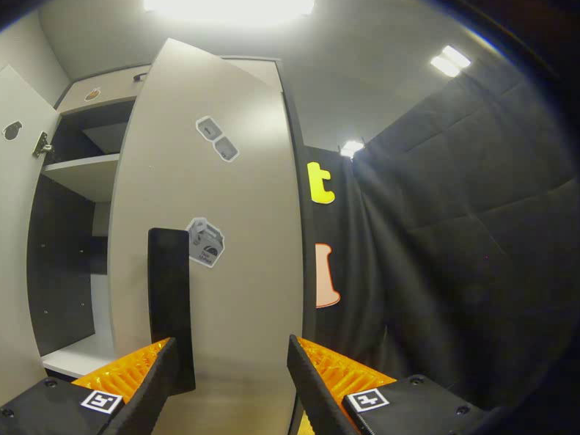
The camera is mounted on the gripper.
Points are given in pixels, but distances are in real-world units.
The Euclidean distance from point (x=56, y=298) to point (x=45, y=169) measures 33 cm.
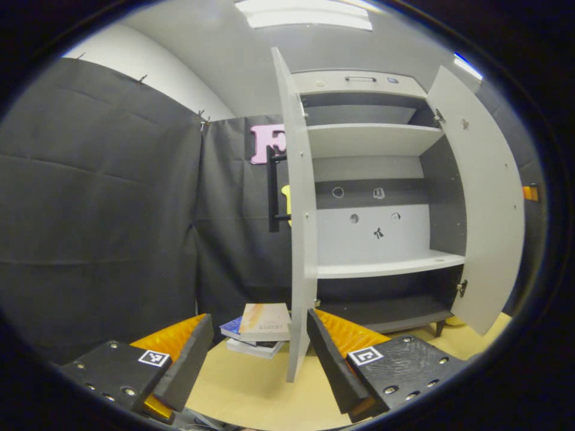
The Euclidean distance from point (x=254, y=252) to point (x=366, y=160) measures 75 cm.
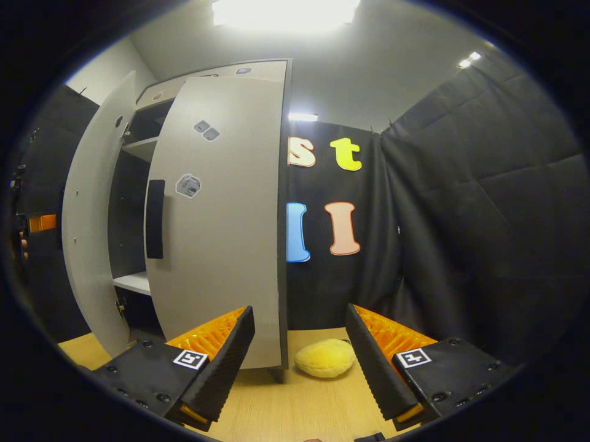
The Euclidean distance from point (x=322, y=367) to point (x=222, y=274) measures 44 cm.
